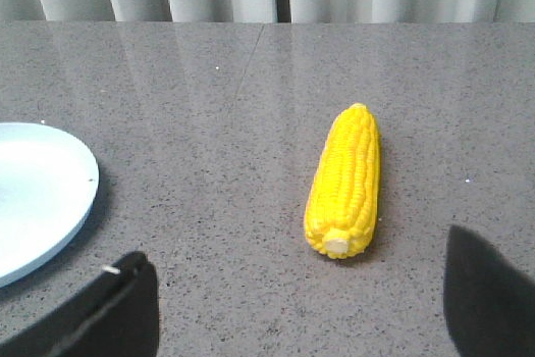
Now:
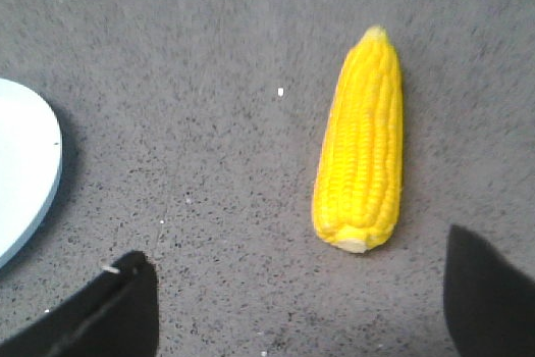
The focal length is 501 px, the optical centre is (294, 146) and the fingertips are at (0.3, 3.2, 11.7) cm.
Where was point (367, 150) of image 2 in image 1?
[349, 173]
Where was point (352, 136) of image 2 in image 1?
[337, 164]
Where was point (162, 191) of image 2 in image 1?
[178, 220]
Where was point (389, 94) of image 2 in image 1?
[368, 140]
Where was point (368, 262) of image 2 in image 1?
[351, 271]
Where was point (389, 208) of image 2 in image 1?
[367, 214]
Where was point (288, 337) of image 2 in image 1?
[281, 325]
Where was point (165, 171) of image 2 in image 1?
[181, 207]
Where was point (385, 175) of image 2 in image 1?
[364, 191]
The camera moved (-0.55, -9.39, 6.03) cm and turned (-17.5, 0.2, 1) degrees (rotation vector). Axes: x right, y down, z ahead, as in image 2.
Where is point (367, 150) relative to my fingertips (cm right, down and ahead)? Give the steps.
Same point in image 1: (349, 173)
Lens distortion: small
With the camera's turn undone = (349, 173) rotated by (17.5, -0.2, -1) degrees = (348, 16)
Parallax in y = 16 − 150 = -134 px
Pixels from centre = 16 − 146 = -130 px
Depth = (focal length × move down − pixels from centre × move ahead) / parallax = (501 × (-9.39) − (-130) × 6.03) / (-134) = (-4704.39 − (-783.9)) / (-134) = -3920.49 / (-134) = 29.3 cm
Right of the camera = (x − centre x) × depth / focal length = (367 − 294) × 29.3 / 501 = 4.3 cm
Down from the camera = (y − centre y) × depth / focal length = (150 − 146) × 29.3 / 501 = 0.2 cm
Offset = (right, down, depth) − fingertips = (4.3, 0.2, 29.3) − (0.3, 3.2, 11.7) = (4.0, -3.0, 17.6) cm
Between the fingers? no
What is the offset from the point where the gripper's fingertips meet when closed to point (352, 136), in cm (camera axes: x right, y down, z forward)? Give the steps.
Same point in image 1: (337, 164)
Lens distortion: small
With the camera's turn undone = (337, 164) rotated by (17.5, -0.2, -1) degrees = (336, 7)
Parallax in y = 7 − 136 = -129 px
Pixels from centre = 7 − 146 = -139 px
Depth = (focal length × move down − pixels from centre × move ahead) / parallax = (501 × (-9.39) − (-139) × 6.03) / (-129) = (-4704.39 − (-838.17)) / (-129) = -3866.22 / (-129) = 30.0 cm
Right of the camera = (x − centre x) × depth / focal length = (352 − 294) × 30.0 / 501 = 3.5 cm
Down from the camera = (y − centre y) × depth / focal length = (136 − 146) × 30.0 / 501 = -0.6 cm
Offset = (right, down, depth) − fingertips = (3.5, -0.6, 30.0) − (0.3, 3.2, 11.7) = (3.2, -3.8, 18.3) cm
Between the fingers? no
